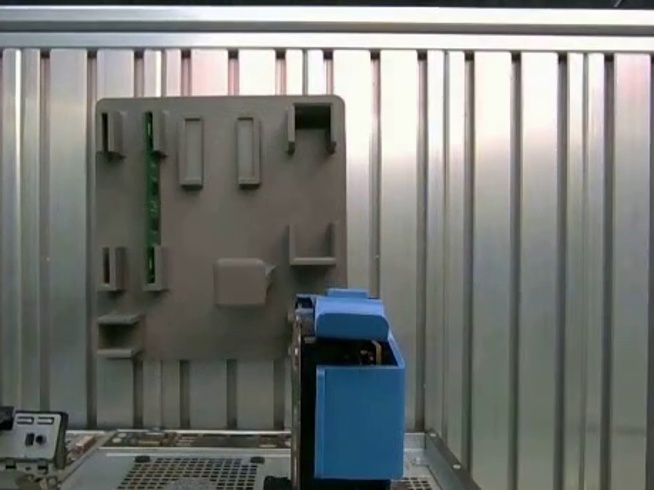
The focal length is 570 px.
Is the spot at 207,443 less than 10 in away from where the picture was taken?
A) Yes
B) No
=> B) No
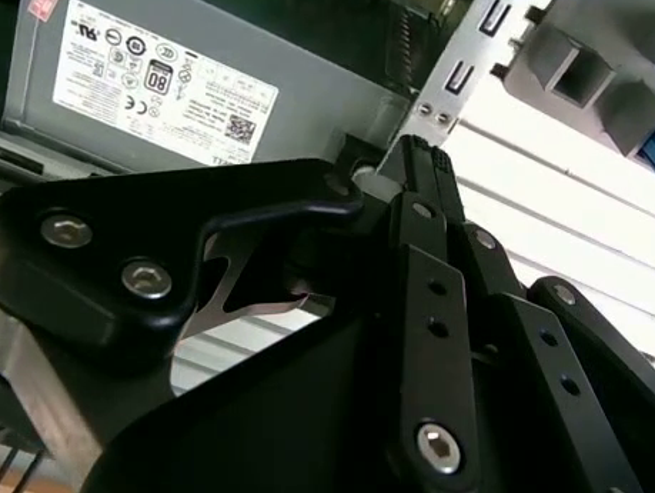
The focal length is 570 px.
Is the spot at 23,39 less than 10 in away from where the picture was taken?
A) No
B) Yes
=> B) Yes
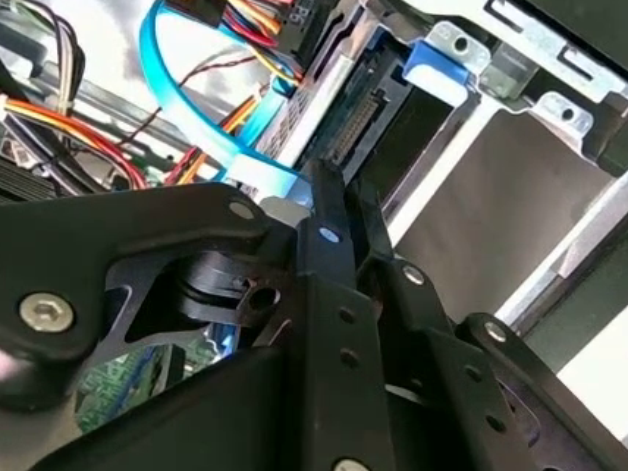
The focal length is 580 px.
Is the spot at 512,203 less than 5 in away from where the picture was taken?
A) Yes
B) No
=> B) No
